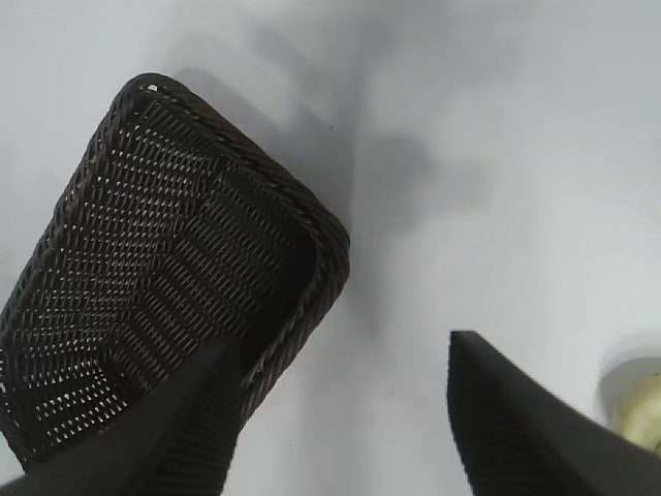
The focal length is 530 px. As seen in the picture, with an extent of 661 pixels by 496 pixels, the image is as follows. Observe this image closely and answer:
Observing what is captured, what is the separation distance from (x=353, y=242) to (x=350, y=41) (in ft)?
0.48

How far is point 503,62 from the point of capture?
0.34 m

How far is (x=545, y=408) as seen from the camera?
0.09 meters

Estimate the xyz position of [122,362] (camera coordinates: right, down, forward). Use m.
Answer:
(-0.167, 0.099, 0.422)

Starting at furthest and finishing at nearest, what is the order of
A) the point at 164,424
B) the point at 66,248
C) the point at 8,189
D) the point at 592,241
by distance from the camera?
the point at 8,189 → the point at 66,248 → the point at 592,241 → the point at 164,424

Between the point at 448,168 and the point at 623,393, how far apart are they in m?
0.16

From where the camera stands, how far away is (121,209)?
374mm

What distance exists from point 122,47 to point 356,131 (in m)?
0.25

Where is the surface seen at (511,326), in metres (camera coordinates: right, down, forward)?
(0.108, 0.054, 0.323)

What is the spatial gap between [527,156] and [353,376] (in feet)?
0.60

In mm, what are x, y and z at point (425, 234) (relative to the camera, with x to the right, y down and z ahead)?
(60, -2, 351)

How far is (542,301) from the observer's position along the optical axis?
316 mm

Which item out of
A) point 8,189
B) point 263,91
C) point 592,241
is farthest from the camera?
point 8,189

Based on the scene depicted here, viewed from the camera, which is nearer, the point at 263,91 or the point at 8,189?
the point at 263,91

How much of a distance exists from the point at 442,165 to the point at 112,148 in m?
0.22

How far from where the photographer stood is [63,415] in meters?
0.38

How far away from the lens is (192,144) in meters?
0.38

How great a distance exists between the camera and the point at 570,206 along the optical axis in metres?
0.31

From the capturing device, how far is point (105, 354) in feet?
1.38

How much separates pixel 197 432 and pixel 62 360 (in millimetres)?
343

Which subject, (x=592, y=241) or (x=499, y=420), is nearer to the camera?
(x=499, y=420)

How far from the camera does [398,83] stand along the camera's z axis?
36.9 cm

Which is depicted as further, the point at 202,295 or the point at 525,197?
the point at 202,295
